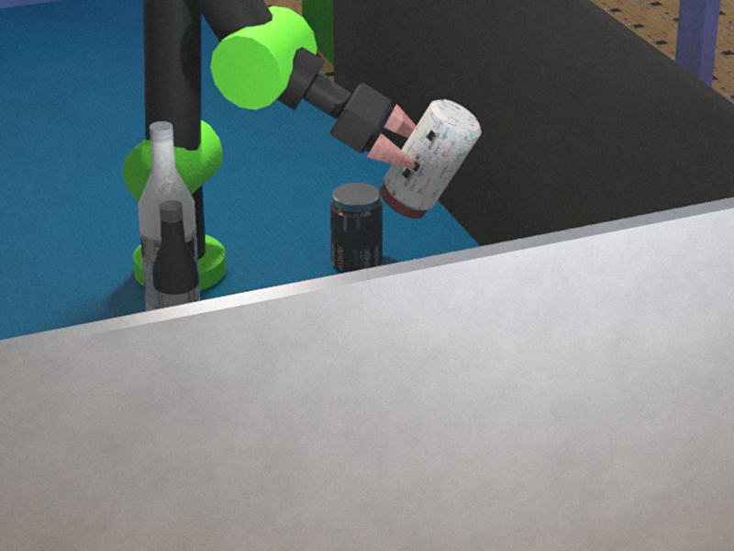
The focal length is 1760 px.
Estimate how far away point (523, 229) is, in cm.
307.9
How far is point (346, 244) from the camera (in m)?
2.563
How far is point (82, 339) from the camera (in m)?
1.542
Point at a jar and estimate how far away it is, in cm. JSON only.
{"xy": [434, 158], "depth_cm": 229.7}
